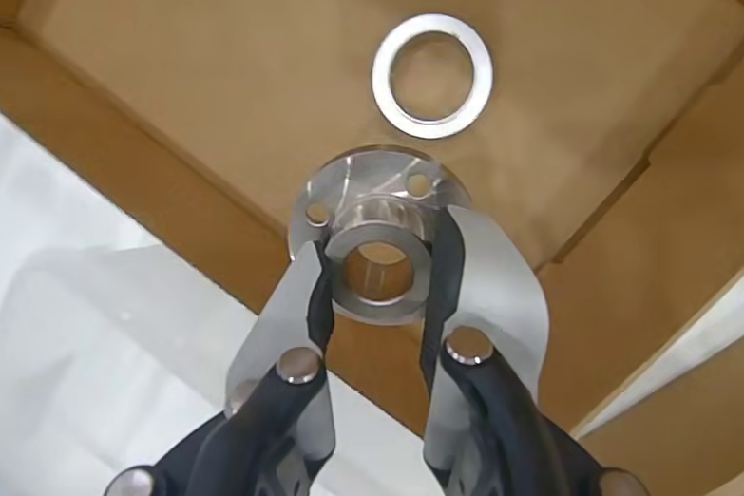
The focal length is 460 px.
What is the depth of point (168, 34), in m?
0.226
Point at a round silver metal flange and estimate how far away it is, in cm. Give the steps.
Location: (422, 25)
Edge pixels: (422, 138), (443, 14)
Size in pixels = sqrt((443 - 422)**2 + (138 - 14)**2) = 126 px
Real size ~ 5.4 cm
Depth = focal length * real size / size in pixels = 460 * 5.4 / 126 = 19.7 cm
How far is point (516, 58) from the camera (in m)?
0.207
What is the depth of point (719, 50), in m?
0.194
